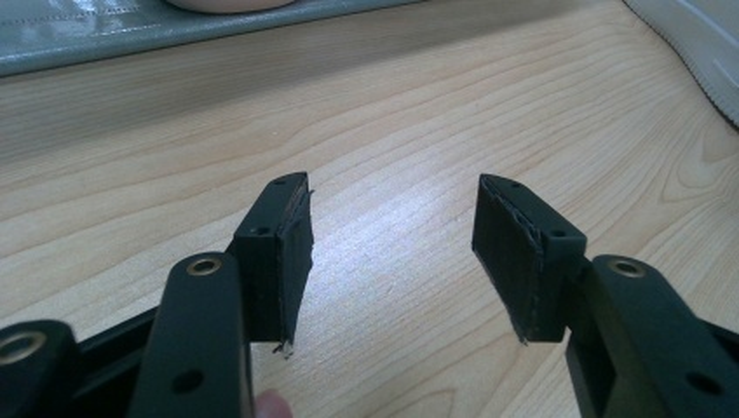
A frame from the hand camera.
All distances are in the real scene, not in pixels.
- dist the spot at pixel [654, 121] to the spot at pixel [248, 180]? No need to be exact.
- 28 cm or so.
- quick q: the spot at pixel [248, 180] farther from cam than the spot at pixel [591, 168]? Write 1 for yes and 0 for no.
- 0
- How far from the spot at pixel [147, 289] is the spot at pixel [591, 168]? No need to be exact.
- It's about 23 cm.
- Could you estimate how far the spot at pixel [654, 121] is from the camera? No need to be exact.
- It's about 27 cm away.
